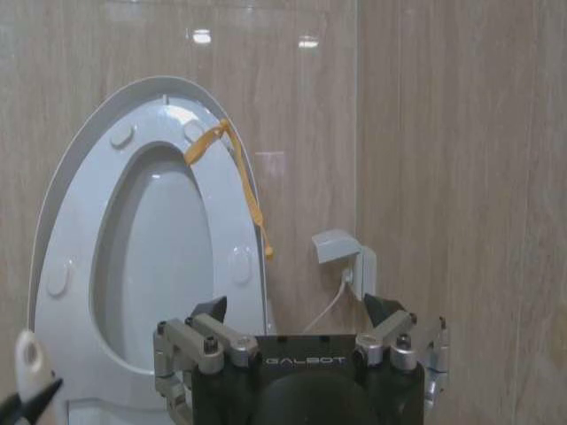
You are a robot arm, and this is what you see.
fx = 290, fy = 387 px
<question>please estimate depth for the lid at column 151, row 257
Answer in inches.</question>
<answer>21.3 inches</answer>
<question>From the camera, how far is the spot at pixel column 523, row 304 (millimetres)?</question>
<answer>328 millimetres</answer>
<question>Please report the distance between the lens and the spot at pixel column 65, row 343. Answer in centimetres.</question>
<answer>45.3 centimetres</answer>
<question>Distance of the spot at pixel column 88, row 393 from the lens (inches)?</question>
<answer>18.4 inches</answer>
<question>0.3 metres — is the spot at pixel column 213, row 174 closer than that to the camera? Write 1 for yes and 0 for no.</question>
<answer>0</answer>
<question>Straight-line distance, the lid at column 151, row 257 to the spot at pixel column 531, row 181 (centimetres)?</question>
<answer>59.0 centimetres</answer>
